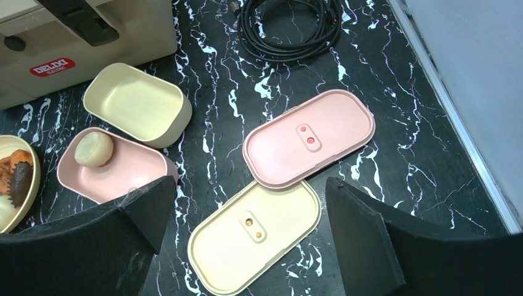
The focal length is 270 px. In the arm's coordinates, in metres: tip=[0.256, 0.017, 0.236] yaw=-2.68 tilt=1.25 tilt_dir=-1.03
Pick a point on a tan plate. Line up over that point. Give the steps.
Tan plate: pixel (267, 218)
Spot straight below the gripper: (292, 223)
Gap right in the image ≈ -0.033 m
Gap up in the image ≈ 0.008 m
Image right, in the arm's axes = (cos(yaw), sin(yaw)) = (cos(-2.68), sin(-2.68)) = (-0.895, -0.445)
Image up, in the arm's axes = (-sin(yaw), cos(yaw)) = (0.445, -0.895)
Move = gap right · image right + gap up · image up = -0.033 · (-0.895, -0.445) + 0.008 · (0.445, -0.895) = (0.033, 0.008) m
Goal = tip + move = (0.256, 0.017) + (0.033, 0.008) = (0.289, 0.025) m
Length of the move = √(0.033² + 0.008²) = 0.034 m
Lined up already (within 0.02 m)? 0.034 ≥ 0.02, so no
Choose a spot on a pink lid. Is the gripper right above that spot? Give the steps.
Pink lid: pixel (324, 129)
Spot straight below the gripper: (292, 223)
Gap right in the image ≈ 0.051 m
Gap up in the image ≈ 0.130 m
Image right, in the arm's axes = (cos(yaw), sin(yaw)) = (cos(-2.68), sin(-2.68)) = (-0.895, -0.445)
Image up, in the arm's axes = (-sin(yaw), cos(yaw)) = (0.445, -0.895)
Move = gap right · image right + gap up · image up = 0.051 · (-0.895, -0.445) + 0.130 · (0.445, -0.895) = (0.012, -0.139) m
Goal = tip + move = (0.256, 0.017) + (0.012, -0.139) = (0.268, -0.122) m
Length of the move = √(0.012² + (-0.139)²) = 0.140 m
Lined up (within 0.02 m)? 0.140 ≥ 0.02, so no
